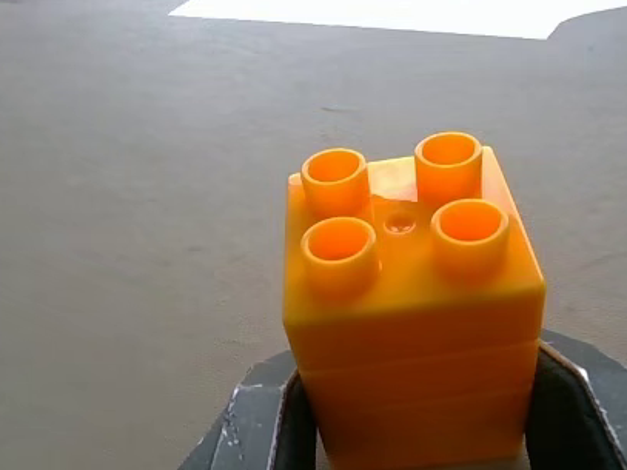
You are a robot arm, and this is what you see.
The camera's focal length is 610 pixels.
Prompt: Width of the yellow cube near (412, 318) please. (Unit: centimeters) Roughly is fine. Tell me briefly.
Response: For the yellow cube near (412, 318), the width is 3 centimeters.

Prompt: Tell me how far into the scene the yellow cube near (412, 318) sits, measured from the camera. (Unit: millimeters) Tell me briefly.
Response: Looking through the camera, the yellow cube near (412, 318) is about 76 millimeters away.

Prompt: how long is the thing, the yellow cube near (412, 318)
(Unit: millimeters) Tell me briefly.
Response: Along its longest axis, the yellow cube near (412, 318) measures 50 millimeters.

